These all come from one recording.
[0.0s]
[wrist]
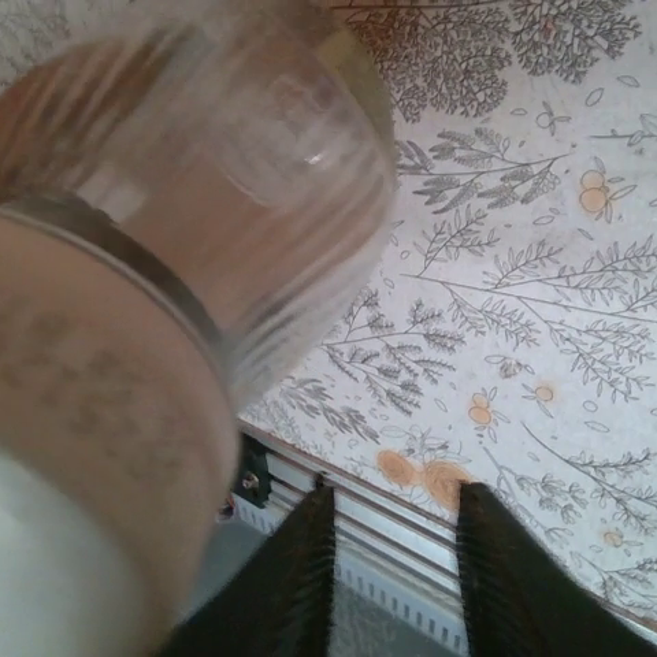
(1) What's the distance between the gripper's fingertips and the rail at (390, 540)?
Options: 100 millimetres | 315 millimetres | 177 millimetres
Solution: 315 millimetres
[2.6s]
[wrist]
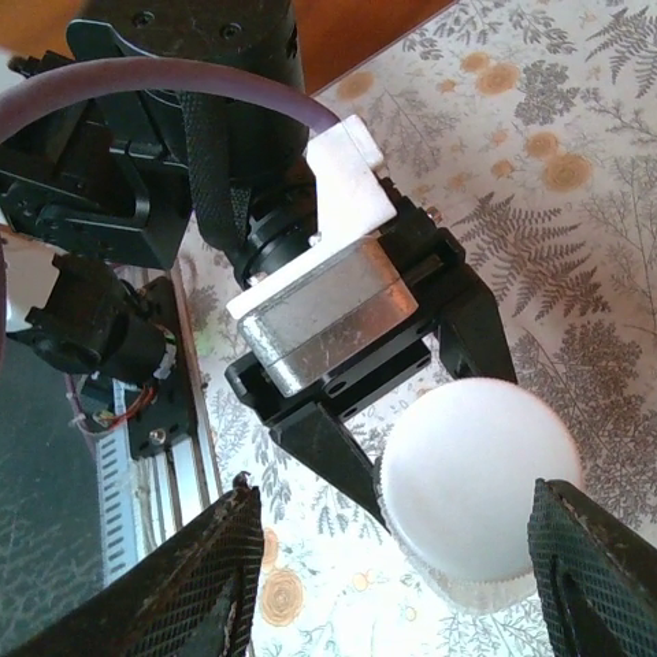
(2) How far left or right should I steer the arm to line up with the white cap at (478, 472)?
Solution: Right: 16 millimetres
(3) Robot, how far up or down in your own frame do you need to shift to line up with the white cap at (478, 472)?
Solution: Up: 3 millimetres
